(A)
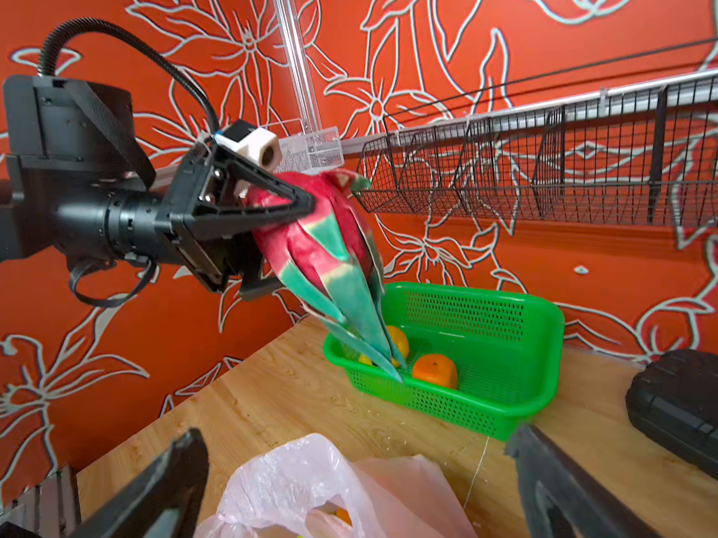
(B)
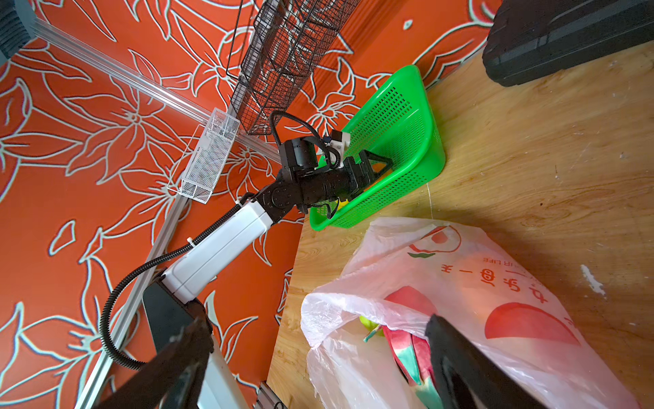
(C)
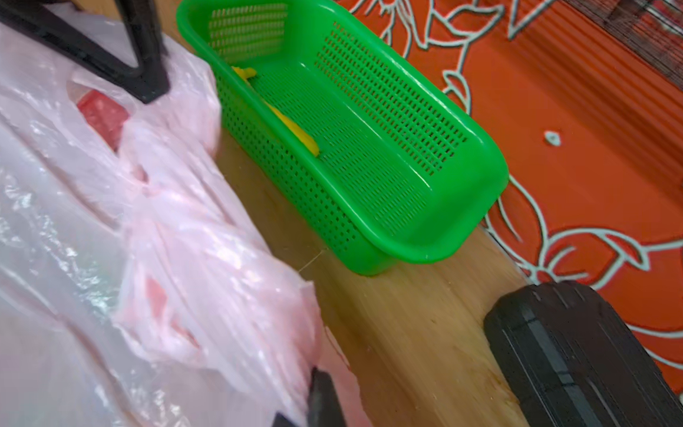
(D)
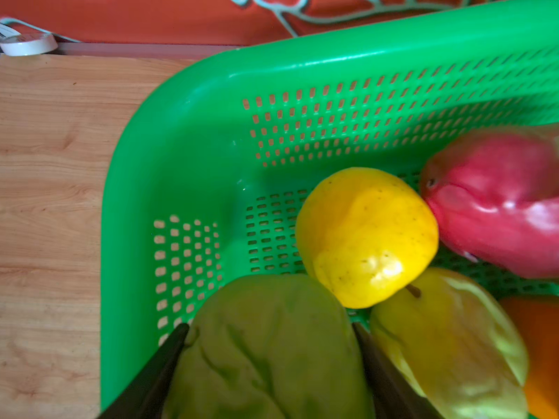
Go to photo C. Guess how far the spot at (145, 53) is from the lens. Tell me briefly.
15.3 centimeters, roughly.
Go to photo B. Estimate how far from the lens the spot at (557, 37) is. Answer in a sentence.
Its depth is about 27.9 centimeters.
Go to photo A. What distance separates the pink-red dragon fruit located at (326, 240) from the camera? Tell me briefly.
Somewhere near 22.7 centimeters.
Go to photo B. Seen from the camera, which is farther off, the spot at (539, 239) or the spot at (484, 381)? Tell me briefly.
The spot at (539, 239), I'd say.
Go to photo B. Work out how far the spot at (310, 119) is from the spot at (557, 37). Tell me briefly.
Estimated: 58.9 centimeters.
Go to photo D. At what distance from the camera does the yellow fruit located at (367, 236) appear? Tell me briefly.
Maybe 11.6 centimeters.
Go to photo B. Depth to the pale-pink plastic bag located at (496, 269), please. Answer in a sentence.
The camera is 23.8 centimeters from the pale-pink plastic bag located at (496, 269).
